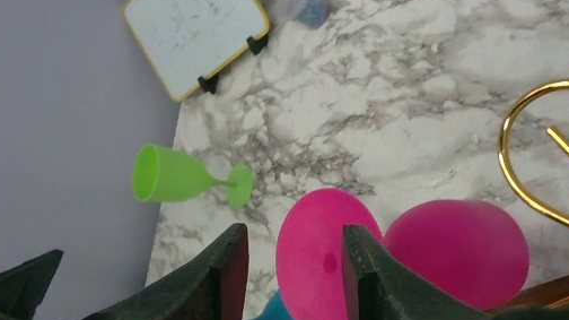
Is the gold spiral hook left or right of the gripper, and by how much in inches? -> right by 9.3 inches
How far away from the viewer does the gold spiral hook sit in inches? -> around 16.4 inches
